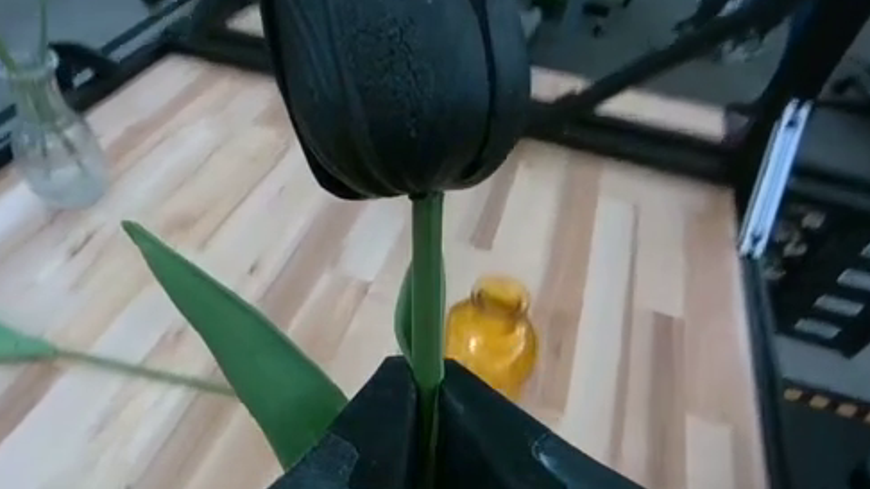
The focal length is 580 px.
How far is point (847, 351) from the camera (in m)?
0.72
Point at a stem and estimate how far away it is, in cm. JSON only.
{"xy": [79, 355], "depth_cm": 43.4}
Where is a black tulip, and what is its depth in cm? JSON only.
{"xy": [392, 31], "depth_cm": 8.1}
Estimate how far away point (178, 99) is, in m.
0.70
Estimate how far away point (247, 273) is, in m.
0.51
